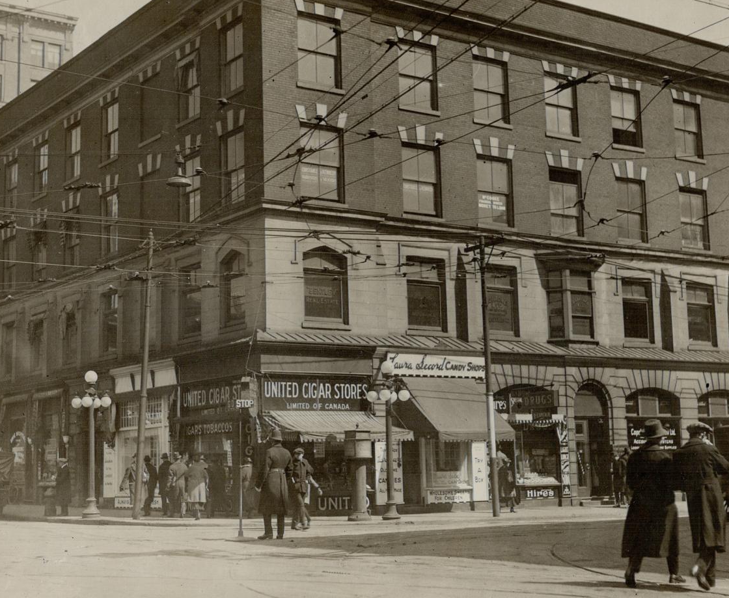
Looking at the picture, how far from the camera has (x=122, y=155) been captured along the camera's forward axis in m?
35.8

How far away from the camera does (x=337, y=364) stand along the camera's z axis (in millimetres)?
29140

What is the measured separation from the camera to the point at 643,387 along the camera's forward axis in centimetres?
3485

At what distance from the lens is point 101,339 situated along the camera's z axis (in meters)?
37.3

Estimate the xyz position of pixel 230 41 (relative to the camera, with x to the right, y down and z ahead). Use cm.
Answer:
(-409, -787, 3047)

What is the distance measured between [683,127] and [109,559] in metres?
28.5

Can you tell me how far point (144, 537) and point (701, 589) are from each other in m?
13.3

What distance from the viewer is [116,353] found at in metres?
36.0

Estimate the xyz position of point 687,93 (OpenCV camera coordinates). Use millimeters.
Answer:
(11975, -7638, 37067)

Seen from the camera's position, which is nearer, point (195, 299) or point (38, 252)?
point (195, 299)

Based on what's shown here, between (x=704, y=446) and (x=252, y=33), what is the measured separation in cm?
2096

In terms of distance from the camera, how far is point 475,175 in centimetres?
3249

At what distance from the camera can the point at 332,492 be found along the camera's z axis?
28948 mm

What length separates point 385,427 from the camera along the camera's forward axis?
28096 mm

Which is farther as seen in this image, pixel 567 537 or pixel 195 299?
pixel 195 299

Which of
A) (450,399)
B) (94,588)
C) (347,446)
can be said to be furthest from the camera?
(450,399)

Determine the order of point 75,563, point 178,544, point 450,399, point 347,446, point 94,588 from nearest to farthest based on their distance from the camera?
1. point 94,588
2. point 75,563
3. point 178,544
4. point 347,446
5. point 450,399

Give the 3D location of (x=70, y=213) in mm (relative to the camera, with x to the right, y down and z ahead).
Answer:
(-11637, -3403, 39488)

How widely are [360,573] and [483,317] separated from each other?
15698 mm

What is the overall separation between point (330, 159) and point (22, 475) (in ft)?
71.9

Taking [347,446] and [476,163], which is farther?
[476,163]

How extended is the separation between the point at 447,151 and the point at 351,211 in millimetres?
4599

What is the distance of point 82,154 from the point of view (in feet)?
126
